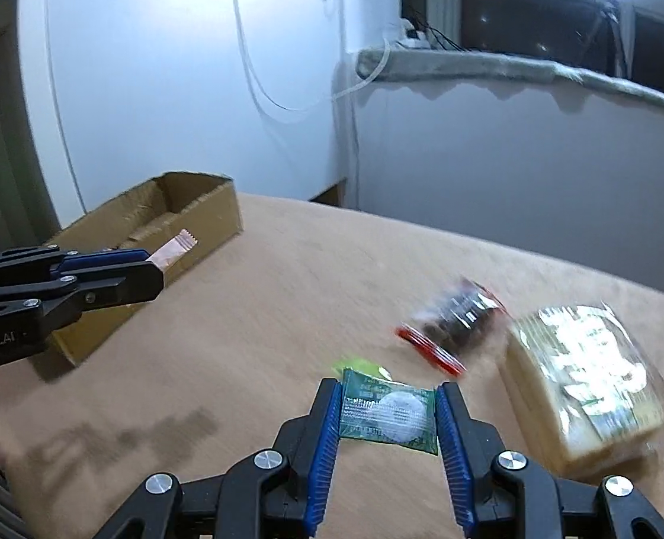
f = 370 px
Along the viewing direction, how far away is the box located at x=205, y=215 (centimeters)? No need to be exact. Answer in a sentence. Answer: The box located at x=205, y=215 is at a depth of 37 cm.
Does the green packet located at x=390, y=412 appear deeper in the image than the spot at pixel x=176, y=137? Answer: no
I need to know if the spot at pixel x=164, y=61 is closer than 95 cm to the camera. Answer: yes
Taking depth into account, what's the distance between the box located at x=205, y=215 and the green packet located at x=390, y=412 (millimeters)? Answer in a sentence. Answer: Going straight from the box located at x=205, y=215 to the green packet located at x=390, y=412 covers 314 mm.
